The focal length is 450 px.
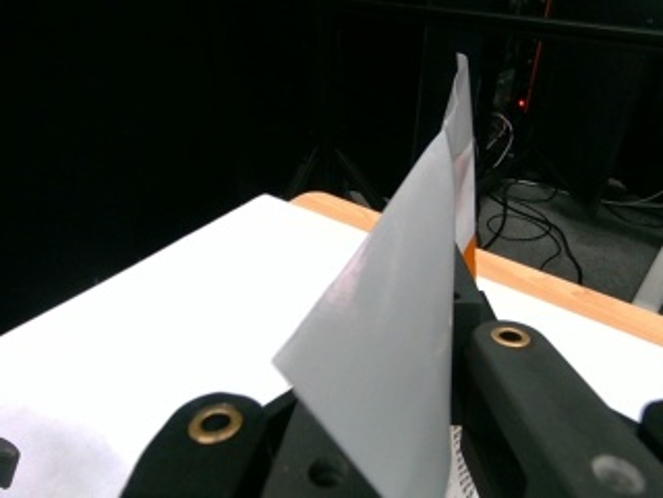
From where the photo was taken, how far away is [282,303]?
0.376 metres

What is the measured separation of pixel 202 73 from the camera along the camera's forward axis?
3.561 feet

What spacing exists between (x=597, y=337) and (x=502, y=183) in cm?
160.2

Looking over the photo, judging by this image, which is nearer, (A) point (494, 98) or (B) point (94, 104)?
(B) point (94, 104)

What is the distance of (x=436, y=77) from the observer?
1.242 m

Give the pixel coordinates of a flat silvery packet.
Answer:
[398, 343]

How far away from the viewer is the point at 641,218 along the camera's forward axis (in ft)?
5.272

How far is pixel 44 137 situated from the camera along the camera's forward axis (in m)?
0.889

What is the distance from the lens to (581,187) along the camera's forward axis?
142.8 cm

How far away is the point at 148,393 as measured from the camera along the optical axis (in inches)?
12.39

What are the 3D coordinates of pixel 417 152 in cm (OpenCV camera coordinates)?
(26.5, -29.4, 136.0)

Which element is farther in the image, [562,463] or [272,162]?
[272,162]

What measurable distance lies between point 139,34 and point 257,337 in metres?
0.854

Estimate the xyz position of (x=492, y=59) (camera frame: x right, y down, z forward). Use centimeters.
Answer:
(57.3, -67.7, 155.7)

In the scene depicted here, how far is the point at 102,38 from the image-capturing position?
90.2cm

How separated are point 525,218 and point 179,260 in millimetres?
1499

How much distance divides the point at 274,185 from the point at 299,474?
4.523ft

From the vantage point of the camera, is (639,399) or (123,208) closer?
(639,399)
